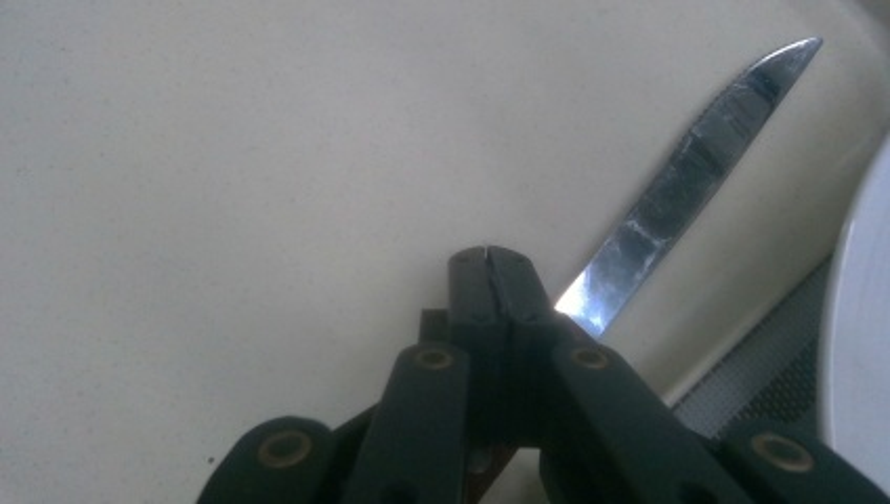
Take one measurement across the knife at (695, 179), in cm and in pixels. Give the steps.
True span ≈ 1.5 cm
Edge pixels: (668, 159), (712, 192)
Span in the image = √((712 - 668)² + (192 - 159)²) = 55 px
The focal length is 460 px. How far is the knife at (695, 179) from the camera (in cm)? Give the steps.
Depth = focal length × true span / span in the image = 460 × 1.5 / 55 = 12.5 cm
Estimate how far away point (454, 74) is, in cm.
12.3
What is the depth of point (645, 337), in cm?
11.9
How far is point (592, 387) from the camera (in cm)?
6.3
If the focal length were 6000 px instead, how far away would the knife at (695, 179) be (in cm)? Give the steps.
Depth = focal length × true span / span in the image = 6000 × 1.5 / 55 = 163.6 cm
